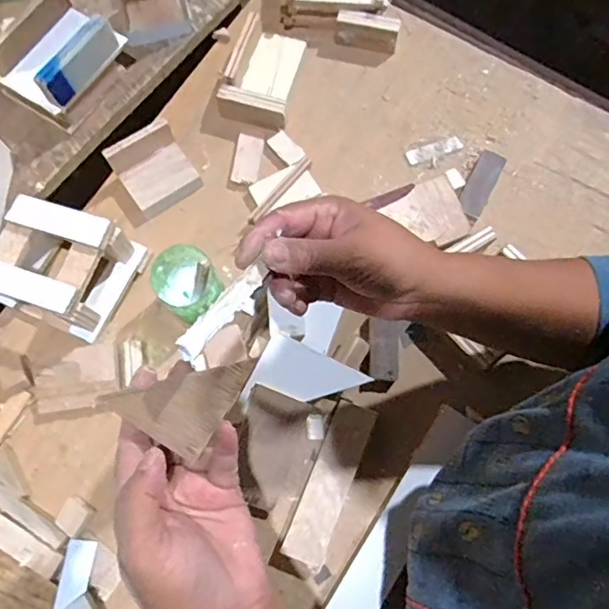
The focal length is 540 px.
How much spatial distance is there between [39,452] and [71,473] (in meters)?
0.037

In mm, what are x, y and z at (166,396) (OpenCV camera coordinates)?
(-78, 51, 302)

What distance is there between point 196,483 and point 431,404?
0.270m

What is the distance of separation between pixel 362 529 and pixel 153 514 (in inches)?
10.37

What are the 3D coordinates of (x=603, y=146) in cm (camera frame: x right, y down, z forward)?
(33.0, -17.4, 59.4)

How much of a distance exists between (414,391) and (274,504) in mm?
168

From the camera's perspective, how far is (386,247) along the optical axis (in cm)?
33.0

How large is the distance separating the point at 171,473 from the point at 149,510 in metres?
0.043

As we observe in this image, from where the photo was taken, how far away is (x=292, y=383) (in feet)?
1.628

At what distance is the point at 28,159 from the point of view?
0.572 m

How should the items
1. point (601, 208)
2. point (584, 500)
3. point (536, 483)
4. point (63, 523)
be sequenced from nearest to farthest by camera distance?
1. point (584, 500)
2. point (536, 483)
3. point (63, 523)
4. point (601, 208)

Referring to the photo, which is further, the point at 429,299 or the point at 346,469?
the point at 346,469

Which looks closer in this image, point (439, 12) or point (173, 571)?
point (173, 571)

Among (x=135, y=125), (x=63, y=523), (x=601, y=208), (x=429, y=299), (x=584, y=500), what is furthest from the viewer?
(x=135, y=125)

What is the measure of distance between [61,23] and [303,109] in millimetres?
278

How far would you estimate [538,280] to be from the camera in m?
0.374

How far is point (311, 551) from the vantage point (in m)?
0.465

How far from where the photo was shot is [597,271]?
0.396m

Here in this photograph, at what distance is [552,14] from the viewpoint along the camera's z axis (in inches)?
50.79

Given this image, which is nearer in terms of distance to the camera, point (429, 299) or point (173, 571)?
point (173, 571)

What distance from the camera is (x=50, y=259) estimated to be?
545mm

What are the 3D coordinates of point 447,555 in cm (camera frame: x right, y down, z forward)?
(9.1, 15.9, 34.1)

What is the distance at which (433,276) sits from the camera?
33.9cm
